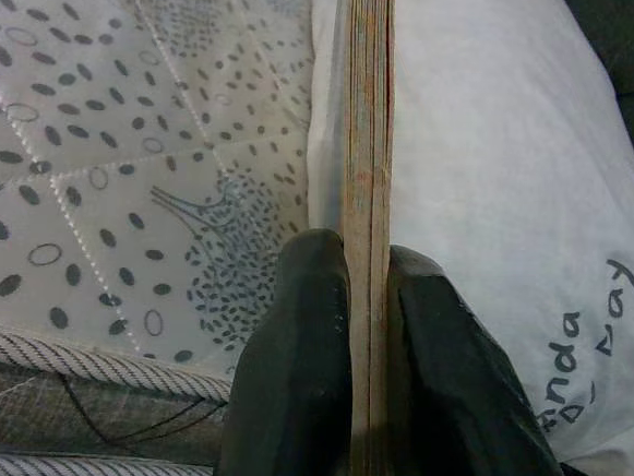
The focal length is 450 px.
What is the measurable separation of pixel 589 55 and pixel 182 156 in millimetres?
286

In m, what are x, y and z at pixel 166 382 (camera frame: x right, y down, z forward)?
(-0.061, 0.059, 0.182)

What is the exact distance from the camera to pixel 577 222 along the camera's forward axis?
0.22 metres

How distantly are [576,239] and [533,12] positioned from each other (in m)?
0.17

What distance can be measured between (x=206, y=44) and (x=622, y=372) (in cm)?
30.1

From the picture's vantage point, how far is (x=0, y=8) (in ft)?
0.60

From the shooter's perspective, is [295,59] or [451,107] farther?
[295,59]

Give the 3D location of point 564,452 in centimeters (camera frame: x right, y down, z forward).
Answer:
(15.8, 13.6, 27.8)

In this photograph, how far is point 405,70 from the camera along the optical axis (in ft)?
0.84

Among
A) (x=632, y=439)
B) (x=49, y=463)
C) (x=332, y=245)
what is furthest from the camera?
(x=632, y=439)

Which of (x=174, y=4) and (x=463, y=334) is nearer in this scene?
(x=463, y=334)

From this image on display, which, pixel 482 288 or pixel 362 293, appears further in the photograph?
pixel 482 288

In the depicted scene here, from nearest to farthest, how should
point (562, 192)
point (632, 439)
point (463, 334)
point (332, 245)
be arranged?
point (463, 334) → point (332, 245) → point (562, 192) → point (632, 439)

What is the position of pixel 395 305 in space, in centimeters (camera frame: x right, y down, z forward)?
(1.3, 1.1, 7.5)

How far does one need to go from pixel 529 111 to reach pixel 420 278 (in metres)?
0.21

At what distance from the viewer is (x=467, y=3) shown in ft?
0.93

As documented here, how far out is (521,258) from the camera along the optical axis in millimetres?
206

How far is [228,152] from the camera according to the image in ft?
0.82

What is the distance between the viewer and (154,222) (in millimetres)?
201

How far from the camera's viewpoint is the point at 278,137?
11.32 inches

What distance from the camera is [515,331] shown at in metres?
0.20

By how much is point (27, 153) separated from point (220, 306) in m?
0.10
